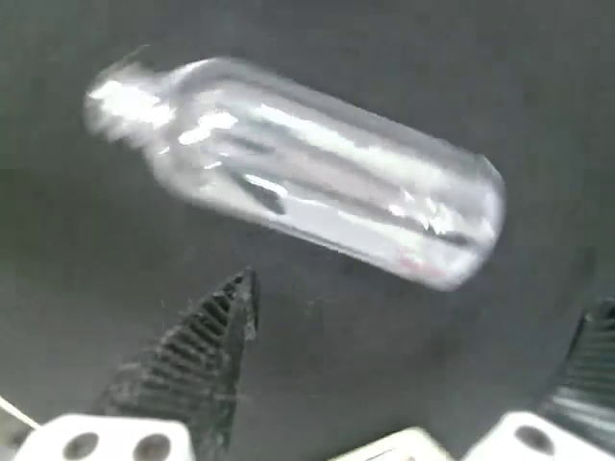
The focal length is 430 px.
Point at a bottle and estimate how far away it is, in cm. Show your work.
Location: (259, 148)
Edges: (93, 84), (497, 236)
Apparent size = √((497 − 93)² + (236 − 84)²) = 432 px
Real size ≈ 14.4 cm
Distance = focal length × real size / apparent size = 430 × 14.4 / 432 = 14.3 cm
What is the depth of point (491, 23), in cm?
12.6
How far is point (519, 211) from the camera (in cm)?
15.2
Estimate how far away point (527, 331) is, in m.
0.175
